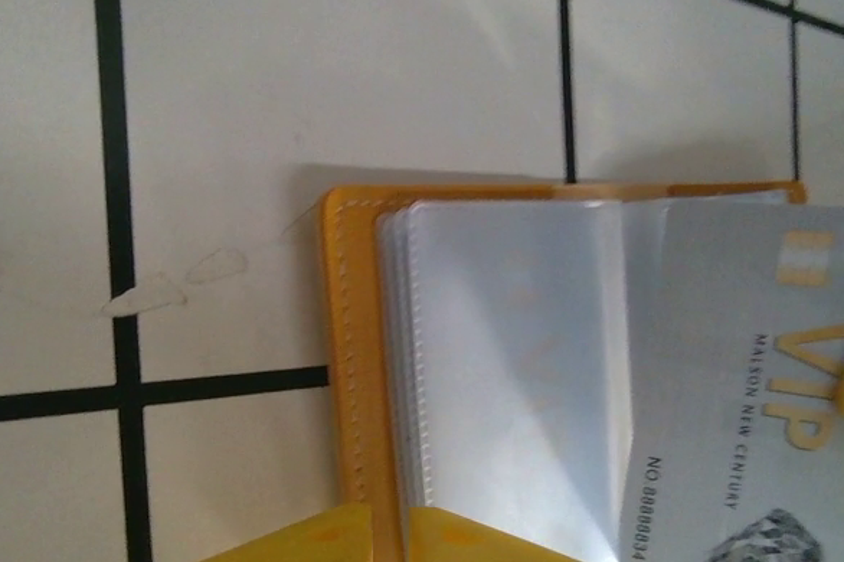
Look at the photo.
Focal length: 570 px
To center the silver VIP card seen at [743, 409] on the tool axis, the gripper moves 77 mm right and 1 mm up.
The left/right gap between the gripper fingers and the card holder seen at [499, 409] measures 22 mm right.
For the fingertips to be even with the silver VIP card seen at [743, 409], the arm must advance 33 mm.
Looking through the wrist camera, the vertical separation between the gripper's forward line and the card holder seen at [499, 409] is 6 mm up.
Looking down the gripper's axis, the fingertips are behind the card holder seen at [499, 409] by 27 mm.
